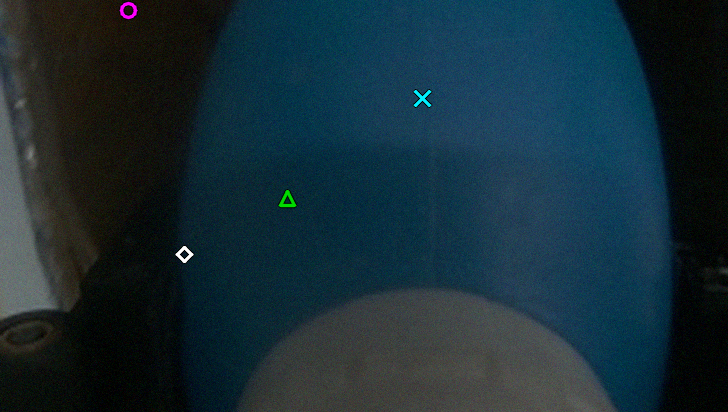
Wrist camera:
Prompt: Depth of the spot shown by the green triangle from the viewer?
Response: about 7 cm

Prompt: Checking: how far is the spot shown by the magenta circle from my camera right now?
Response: about 10 cm

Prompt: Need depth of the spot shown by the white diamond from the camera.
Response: about 8 cm

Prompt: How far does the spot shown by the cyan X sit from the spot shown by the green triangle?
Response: about 2 cm

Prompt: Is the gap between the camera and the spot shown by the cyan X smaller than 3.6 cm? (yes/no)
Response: no

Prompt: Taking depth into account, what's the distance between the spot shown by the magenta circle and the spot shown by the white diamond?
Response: about 5 cm

